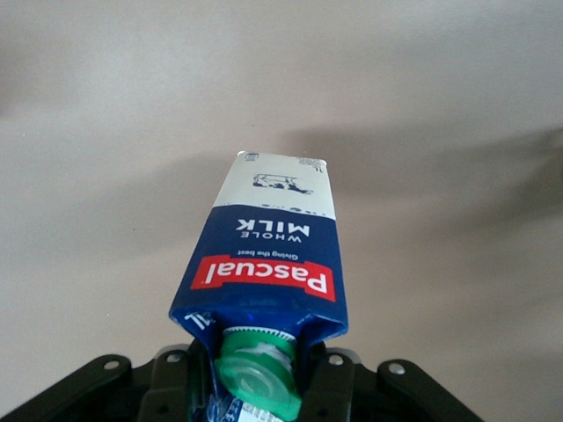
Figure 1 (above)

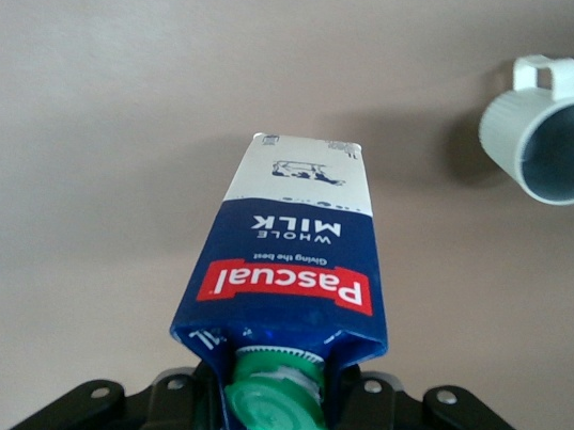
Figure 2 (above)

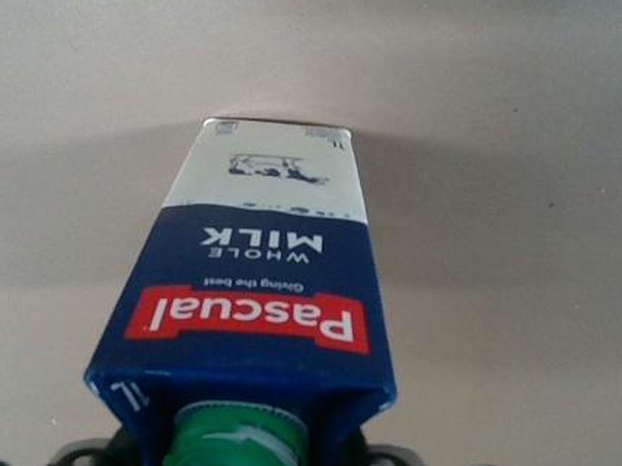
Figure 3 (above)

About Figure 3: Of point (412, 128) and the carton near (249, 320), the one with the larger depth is point (412, 128).
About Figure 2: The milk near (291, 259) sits 147 millimeters from the camera.
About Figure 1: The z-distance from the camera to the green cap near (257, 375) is 121 millimeters.
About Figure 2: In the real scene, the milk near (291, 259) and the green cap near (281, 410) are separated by 49 millimeters, point to point.
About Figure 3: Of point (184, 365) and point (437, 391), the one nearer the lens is point (184, 365).
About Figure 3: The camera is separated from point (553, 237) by 317 millimeters.
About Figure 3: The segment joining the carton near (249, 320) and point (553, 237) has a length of 239 millimeters.
